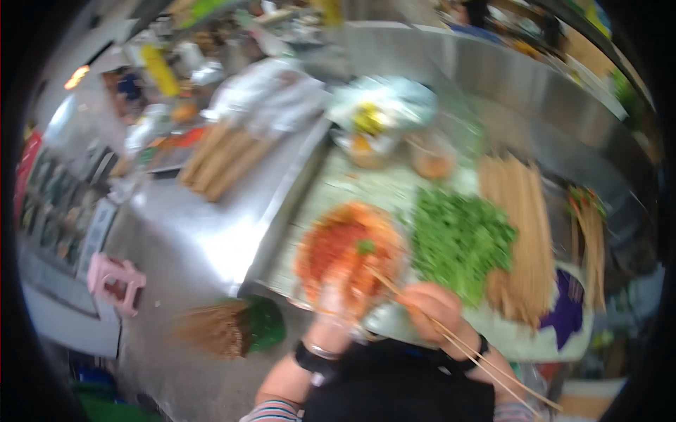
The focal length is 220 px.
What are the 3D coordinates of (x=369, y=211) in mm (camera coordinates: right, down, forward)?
(54, -5, 432)

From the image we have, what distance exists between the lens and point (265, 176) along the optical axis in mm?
475

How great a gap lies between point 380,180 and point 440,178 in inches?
6.16

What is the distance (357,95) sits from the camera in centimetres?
45.2

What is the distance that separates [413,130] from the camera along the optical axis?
0.44 meters

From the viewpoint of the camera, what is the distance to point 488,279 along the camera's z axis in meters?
0.36

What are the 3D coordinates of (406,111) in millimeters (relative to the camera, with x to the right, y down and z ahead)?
(137, -216, 405)

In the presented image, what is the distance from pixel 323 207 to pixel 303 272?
178mm

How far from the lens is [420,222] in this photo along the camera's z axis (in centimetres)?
44.5

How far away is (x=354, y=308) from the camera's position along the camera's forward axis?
12.09 inches

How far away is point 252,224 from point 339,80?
0.43 m

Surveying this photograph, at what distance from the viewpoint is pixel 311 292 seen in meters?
0.37

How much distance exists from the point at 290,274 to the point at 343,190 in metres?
0.25

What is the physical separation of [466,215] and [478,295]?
0.561 feet

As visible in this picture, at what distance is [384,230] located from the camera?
0.41 m

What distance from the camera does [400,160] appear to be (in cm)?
52.4

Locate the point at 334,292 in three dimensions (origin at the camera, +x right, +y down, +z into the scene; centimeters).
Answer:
(-1.2, 11.8, 30.7)
